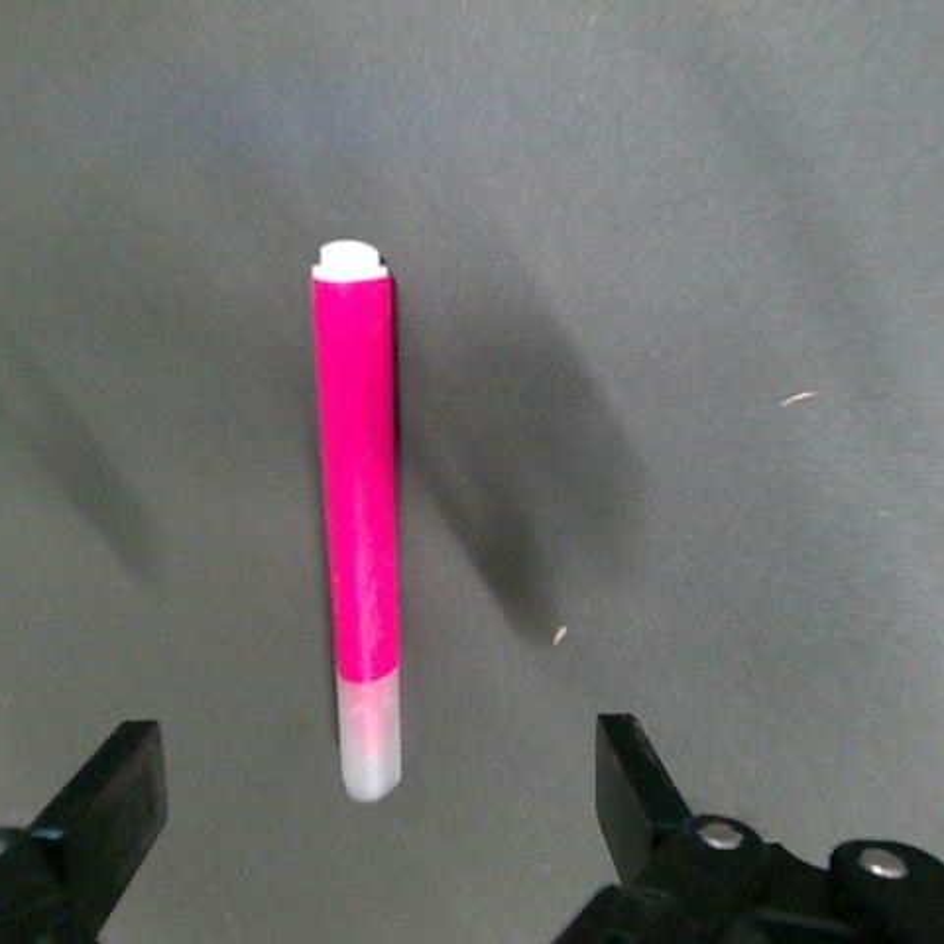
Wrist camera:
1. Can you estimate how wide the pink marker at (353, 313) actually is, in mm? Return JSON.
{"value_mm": 14}
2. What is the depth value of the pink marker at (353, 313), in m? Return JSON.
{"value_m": 0.15}
